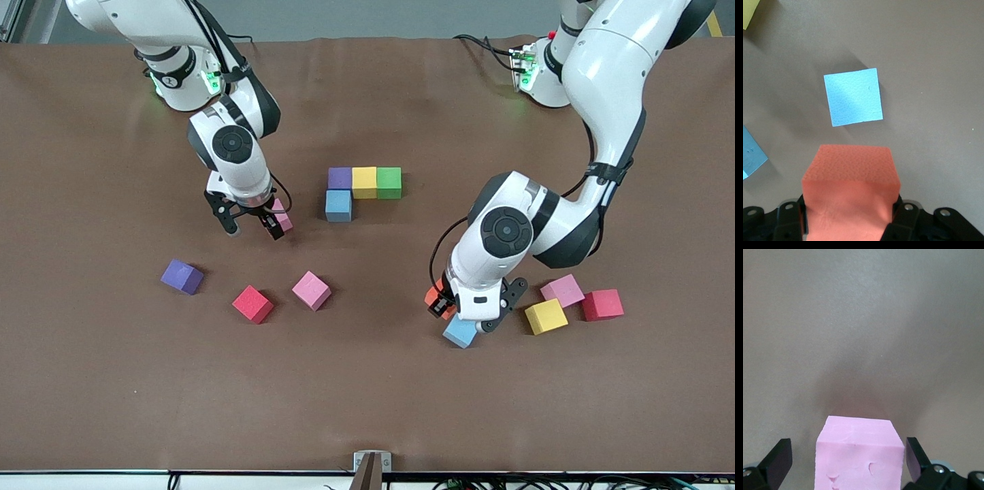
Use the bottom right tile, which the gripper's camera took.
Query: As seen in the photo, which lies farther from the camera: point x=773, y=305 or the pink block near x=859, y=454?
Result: That's point x=773, y=305.
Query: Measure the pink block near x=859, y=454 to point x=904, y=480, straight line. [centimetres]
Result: approx 9.8 cm
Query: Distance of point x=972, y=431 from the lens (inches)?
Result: It's 7.9 in away.
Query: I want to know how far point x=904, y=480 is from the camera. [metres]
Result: 0.199 m, roughly.
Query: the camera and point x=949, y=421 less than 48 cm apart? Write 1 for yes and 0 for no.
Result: 1
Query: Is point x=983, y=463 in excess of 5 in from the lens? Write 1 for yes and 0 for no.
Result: 1
